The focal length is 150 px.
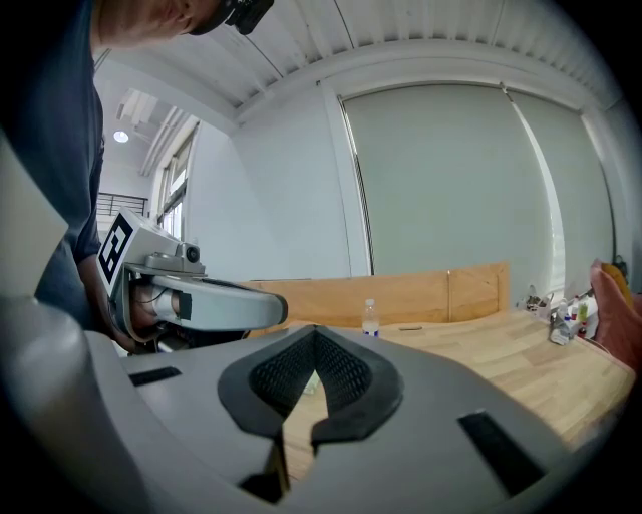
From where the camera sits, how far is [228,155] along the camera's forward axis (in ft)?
4.531

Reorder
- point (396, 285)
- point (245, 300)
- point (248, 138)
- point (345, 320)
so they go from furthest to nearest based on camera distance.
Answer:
1. point (248, 138)
2. point (345, 320)
3. point (396, 285)
4. point (245, 300)

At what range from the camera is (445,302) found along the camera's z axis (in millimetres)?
652

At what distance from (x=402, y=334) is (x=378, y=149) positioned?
121.2 cm

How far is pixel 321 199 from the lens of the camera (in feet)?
3.251

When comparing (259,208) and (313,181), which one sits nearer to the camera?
(313,181)

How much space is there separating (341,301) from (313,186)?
790mm

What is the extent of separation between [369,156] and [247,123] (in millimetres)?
1410

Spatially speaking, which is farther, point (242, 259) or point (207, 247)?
point (207, 247)

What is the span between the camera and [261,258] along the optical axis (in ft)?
3.915

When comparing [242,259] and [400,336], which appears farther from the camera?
[242,259]

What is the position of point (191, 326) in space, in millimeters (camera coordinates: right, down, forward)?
(-96, 54, 86)

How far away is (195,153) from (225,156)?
1137mm

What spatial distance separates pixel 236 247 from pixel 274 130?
1.156m

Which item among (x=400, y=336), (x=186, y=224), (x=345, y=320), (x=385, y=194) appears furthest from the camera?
(x=186, y=224)

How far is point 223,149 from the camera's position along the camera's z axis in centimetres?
142.8

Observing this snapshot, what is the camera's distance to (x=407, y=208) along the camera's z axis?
906 millimetres

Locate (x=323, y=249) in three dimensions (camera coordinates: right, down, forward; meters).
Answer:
(0.017, -0.032, 0.989)

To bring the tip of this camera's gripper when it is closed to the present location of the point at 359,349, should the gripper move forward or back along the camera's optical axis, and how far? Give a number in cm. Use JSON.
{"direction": "back", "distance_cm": 3.4}

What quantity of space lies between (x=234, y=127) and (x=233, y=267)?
1590 mm

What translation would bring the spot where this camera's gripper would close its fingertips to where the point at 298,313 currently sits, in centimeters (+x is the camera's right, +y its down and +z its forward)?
(-14.2, 34.2, 85.6)

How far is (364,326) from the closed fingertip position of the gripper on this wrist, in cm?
51.5

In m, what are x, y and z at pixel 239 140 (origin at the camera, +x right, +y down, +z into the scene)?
(-0.898, -1.258, 1.316)

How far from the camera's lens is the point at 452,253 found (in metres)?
0.812

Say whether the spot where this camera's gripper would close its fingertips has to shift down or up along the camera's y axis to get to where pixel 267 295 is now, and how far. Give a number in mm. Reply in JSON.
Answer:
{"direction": "up", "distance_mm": 22}

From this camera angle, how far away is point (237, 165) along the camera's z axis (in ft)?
4.307

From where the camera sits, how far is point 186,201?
1796mm
